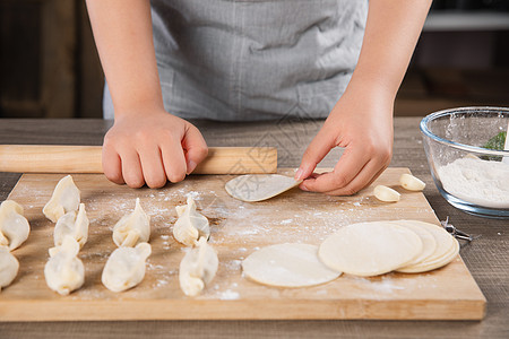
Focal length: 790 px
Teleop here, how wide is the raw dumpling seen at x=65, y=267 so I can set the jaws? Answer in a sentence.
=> Measured across, the raw dumpling seen at x=65, y=267 comes to 3.2 cm.
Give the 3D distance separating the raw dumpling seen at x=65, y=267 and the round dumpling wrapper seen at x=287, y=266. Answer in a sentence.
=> The vector from the raw dumpling seen at x=65, y=267 to the round dumpling wrapper seen at x=287, y=266 has a length of 19.0 cm.
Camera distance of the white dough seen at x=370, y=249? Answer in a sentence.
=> The camera depth at the white dough seen at x=370, y=249 is 71.3 cm.
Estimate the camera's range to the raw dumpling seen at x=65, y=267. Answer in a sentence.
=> The distance from the camera to the raw dumpling seen at x=65, y=267 is 66.0 cm.
